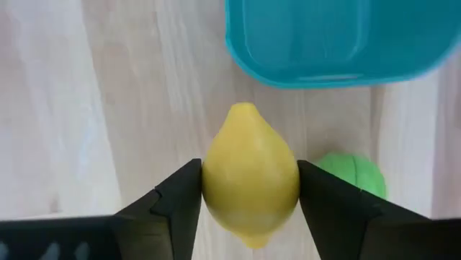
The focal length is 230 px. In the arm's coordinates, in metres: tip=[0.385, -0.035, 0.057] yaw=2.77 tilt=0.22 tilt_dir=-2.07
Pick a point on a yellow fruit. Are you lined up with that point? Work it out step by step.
Yellow fruit: pixel (250, 173)
Going straight down, the gripper lands at: (253, 173)
Error right in the picture ≈ -0.004 m
Error up in the picture ≈ 0.005 m
Picture right, in the arm's axes = (cos(yaw), sin(yaw)) = (cos(2.77), sin(2.77)) = (-0.932, 0.363)
Picture up, in the arm's axes = (-sin(yaw), cos(yaw)) = (-0.363, -0.932)
Move = error right · picture right + error up · picture up = -0.004 · (-0.932, 0.363) + 0.005 · (-0.363, -0.932) = (0.002, -0.006) m
New position = tip + move = (0.385, -0.035) + (0.002, -0.006) = (0.387, -0.041) m
Distance to move = √(0.002² + (-0.006)²) = 0.006 m
Lined up (within 0.02 m)? 0.006 < 0.02, so yes
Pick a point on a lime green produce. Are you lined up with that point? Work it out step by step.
Lime green produce: pixel (351, 167)
Going straight down, the gripper lands at: (253, 173)
Error right in the picture ≈ 0.062 m
Error up in the picture ≈ -0.006 m, ignoring height (the point only appears above the landing spot because of the viewpoint)
Picture right, in the arm's axes = (cos(yaw), sin(yaw)) = (cos(2.77), sin(2.77)) = (-0.932, 0.363)
Picture up, in the arm's axes = (-sin(yaw), cos(yaw)) = (-0.363, -0.932)
Move = error right · picture right + error up · picture up = 0.062 · (-0.932, 0.363) + (-0.006) · (-0.363, -0.932) = (-0.056, 0.028) m
New position = tip + move = (0.385, -0.035) + (-0.056, 0.028) = (0.329, -0.007) m
Distance to move = √((-0.056)² + 0.028²) = 0.063 m
Lined up (within 0.02 m)? 0.063 ≥ 0.02, so no
